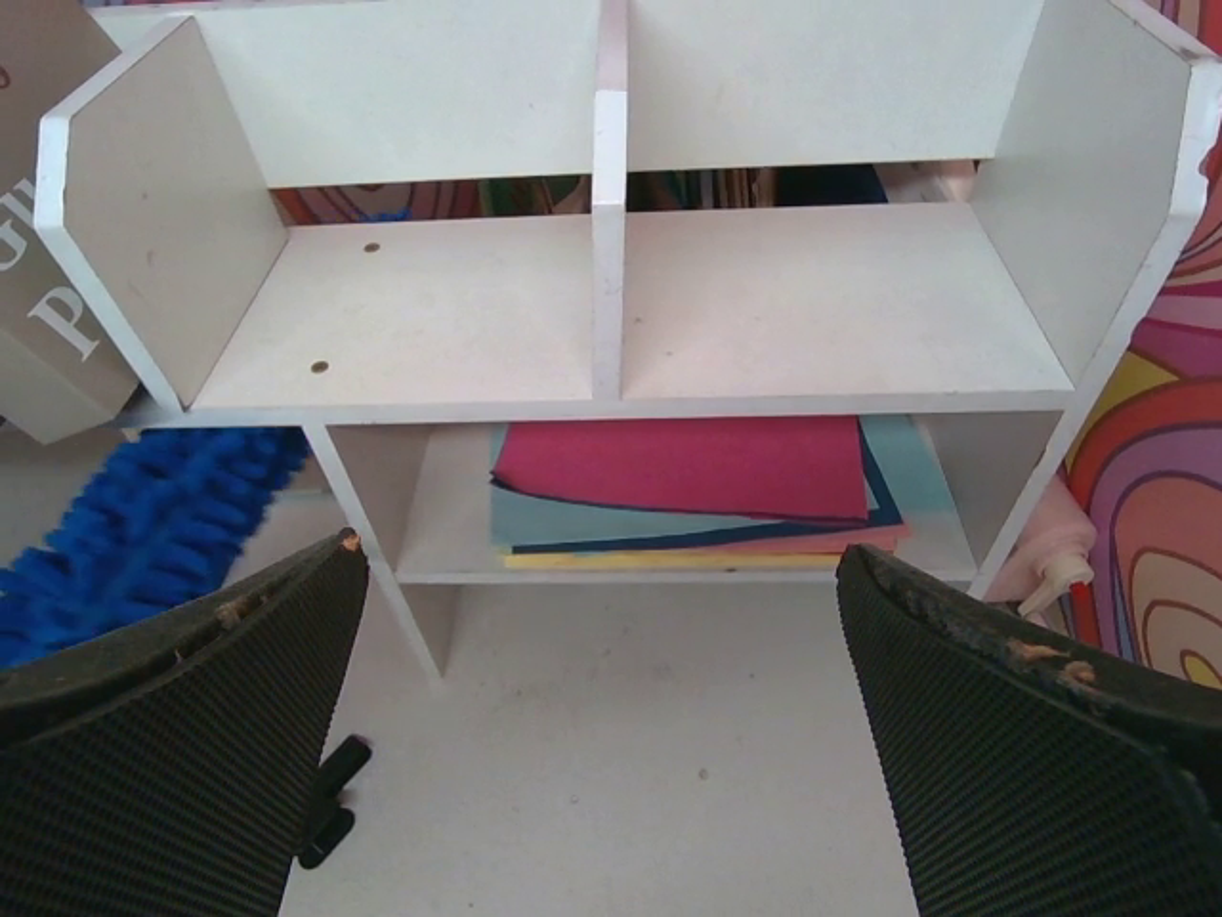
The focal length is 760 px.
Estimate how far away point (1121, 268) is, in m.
0.27
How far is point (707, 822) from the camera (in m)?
0.43
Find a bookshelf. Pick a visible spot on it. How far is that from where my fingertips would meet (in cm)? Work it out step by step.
Where the fingertips would meet: at (601, 555), depth ≈ 14.9 cm
Bookshelf: at (978, 316), depth ≈ 33.2 cm
Forward = object depth - fingertip depth = 33.2 - 14.9 = 18.3 cm
Right of the fingertips ≈ 16.5 cm
Down from the fingertips ≈ -8.4 cm
Total distance = √(forward² + right² + down²) = √(18.3² + 16.5² + (-8.4)²) = 26.0 cm
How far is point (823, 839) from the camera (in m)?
0.42
